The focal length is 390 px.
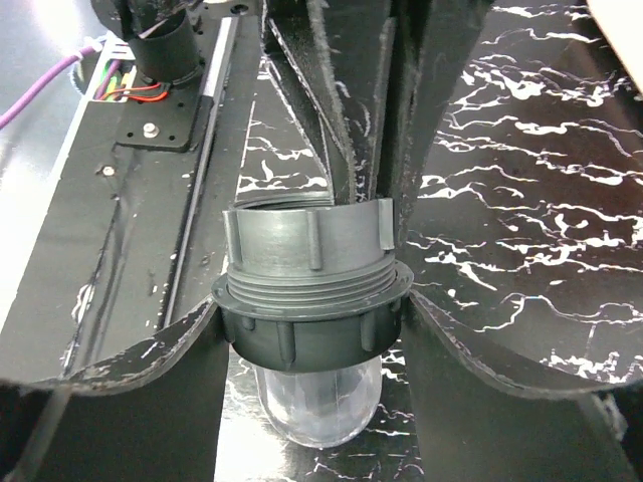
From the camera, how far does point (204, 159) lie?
37.9 centimetres

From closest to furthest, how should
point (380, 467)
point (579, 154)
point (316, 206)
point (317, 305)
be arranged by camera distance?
1. point (317, 305)
2. point (316, 206)
3. point (380, 467)
4. point (579, 154)

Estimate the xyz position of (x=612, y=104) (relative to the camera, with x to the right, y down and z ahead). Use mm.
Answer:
(312, -153, 423)

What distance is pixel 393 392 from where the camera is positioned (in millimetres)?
302

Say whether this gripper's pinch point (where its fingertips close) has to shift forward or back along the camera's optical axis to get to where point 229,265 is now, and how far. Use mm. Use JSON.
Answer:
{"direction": "back", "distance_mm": 26}

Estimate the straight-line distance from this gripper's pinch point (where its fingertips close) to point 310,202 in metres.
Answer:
0.036

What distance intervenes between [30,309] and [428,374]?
33.2cm

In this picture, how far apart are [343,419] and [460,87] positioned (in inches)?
15.54

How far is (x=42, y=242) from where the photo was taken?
0.331 metres

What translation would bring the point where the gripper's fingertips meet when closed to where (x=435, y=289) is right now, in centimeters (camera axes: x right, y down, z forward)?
(9.5, 1.8, 18.5)

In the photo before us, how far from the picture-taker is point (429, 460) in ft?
0.355

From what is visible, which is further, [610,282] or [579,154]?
[579,154]

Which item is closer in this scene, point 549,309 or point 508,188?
point 549,309

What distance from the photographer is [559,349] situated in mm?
320

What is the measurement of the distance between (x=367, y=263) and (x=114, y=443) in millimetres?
75

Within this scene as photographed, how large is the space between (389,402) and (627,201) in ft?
0.995

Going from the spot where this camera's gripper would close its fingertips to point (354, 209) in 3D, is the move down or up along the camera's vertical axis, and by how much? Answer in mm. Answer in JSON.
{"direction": "up", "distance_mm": 29}

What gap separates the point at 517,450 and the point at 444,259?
0.968 feet

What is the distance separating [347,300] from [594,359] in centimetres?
30.8

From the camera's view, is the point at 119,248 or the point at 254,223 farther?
the point at 119,248

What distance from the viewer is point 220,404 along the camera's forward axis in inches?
4.91

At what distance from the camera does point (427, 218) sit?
14.18 inches

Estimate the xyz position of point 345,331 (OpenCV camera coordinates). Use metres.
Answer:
(0.006, 0.024, 0.111)

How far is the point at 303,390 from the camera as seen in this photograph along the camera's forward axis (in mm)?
127

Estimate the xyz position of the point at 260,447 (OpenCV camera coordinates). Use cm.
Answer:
(-4.7, 14.7, 28.4)

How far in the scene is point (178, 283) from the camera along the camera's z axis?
0.334 m

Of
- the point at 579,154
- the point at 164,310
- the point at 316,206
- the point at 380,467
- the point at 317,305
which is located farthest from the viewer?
the point at 579,154
